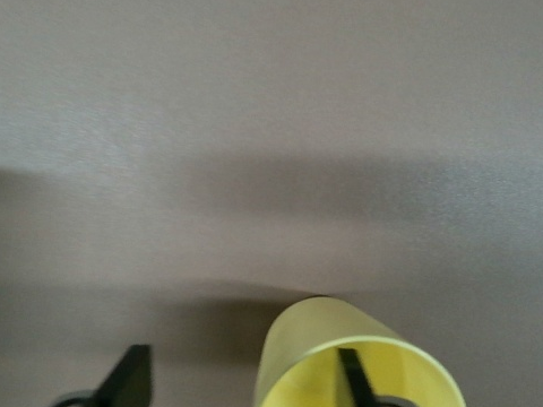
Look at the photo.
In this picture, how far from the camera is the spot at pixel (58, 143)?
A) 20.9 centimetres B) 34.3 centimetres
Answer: A
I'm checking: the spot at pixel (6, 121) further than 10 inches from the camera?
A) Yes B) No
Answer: B
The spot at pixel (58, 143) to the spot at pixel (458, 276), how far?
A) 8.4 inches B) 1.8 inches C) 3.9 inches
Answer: A
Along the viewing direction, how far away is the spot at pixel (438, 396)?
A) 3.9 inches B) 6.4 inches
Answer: B
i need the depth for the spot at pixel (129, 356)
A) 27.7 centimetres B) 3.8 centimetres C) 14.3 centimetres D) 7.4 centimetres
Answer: C
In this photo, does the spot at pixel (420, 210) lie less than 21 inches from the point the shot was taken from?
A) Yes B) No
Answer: A
